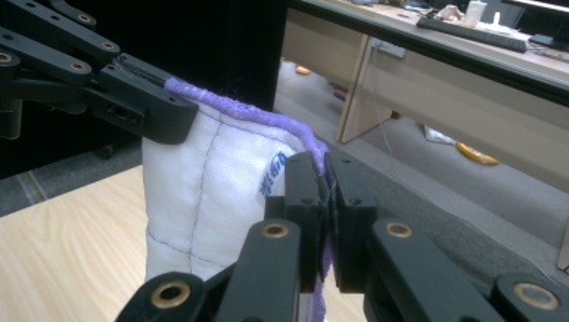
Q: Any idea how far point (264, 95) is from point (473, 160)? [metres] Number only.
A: 1.35
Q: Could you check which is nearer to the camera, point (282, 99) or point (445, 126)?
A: point (445, 126)
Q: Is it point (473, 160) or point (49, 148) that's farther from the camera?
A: point (473, 160)
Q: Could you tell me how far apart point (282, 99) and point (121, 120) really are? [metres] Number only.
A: 2.11
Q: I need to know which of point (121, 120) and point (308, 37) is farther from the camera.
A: point (308, 37)
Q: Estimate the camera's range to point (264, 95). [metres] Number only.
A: 1.48
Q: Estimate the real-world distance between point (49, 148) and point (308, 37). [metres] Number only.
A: 1.37
